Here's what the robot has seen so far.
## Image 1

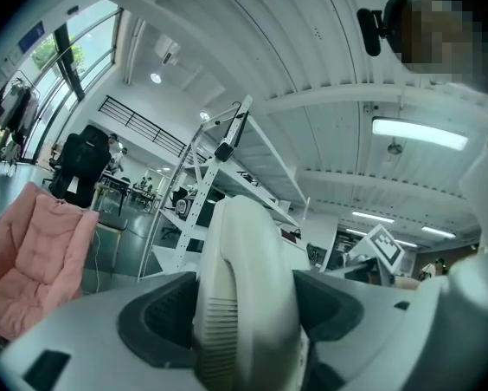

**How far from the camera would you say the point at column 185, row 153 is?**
~3.6 feet

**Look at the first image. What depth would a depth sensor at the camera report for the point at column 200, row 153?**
~21.8 feet

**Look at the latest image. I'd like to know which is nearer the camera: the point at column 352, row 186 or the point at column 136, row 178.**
The point at column 352, row 186

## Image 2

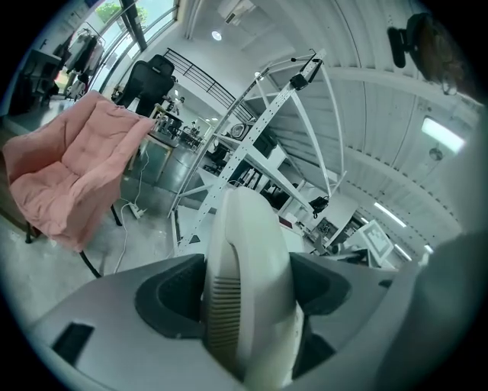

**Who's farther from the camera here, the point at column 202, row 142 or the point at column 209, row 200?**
The point at column 202, row 142

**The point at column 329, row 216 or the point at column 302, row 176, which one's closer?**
The point at column 302, row 176

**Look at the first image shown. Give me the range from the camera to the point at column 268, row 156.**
~4.0 feet

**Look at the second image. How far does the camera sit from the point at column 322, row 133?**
~3.8 feet

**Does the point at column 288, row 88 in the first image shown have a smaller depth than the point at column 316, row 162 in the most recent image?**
No

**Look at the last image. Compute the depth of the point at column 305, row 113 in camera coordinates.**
~2.0 feet

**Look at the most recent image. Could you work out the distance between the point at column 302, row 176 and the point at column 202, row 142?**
~16.3 feet

